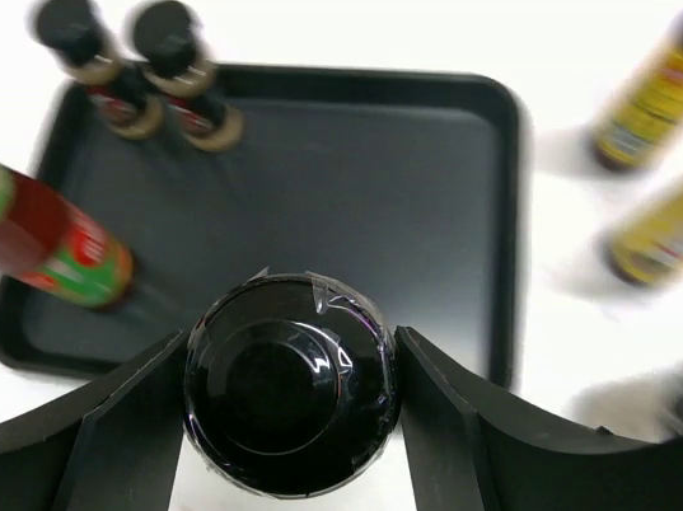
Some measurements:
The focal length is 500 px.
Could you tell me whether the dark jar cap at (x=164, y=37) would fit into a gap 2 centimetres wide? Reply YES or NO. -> NO
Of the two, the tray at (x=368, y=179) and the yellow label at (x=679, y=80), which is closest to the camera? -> the yellow label
